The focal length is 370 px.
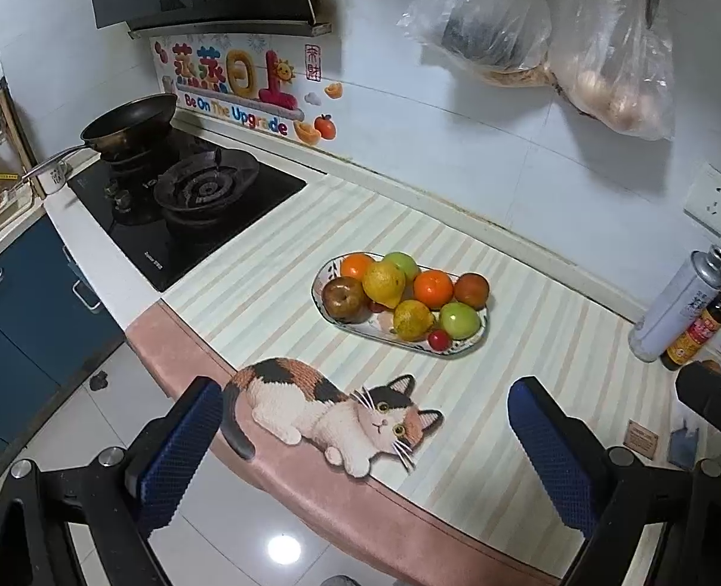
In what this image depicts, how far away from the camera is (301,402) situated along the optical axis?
18.88 inches

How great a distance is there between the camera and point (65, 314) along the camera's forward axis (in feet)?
3.38

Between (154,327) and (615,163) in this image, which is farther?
(154,327)

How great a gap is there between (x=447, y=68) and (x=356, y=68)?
0.613 feet

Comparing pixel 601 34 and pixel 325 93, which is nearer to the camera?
pixel 601 34

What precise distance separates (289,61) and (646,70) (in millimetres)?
674

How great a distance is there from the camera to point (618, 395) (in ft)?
1.55

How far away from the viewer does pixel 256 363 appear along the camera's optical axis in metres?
0.52

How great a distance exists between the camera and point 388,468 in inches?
16.69

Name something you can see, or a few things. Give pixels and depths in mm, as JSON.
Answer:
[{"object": "oval plate", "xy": [472, 341], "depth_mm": 518}, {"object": "striped mat", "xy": [541, 335], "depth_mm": 552}]

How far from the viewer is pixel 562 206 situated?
1.764 ft

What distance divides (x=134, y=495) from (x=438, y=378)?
1.567ft

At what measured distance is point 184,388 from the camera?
0.48 m

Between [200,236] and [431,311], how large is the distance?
46.7cm

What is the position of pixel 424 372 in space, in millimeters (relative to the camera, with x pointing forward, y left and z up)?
(513, -91, -114)

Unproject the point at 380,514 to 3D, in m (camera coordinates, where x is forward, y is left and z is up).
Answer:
(0.385, -0.023, -0.269)

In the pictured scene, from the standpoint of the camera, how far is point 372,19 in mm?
502

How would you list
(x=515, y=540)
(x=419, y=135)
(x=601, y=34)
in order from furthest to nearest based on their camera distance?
(x=419, y=135)
(x=515, y=540)
(x=601, y=34)
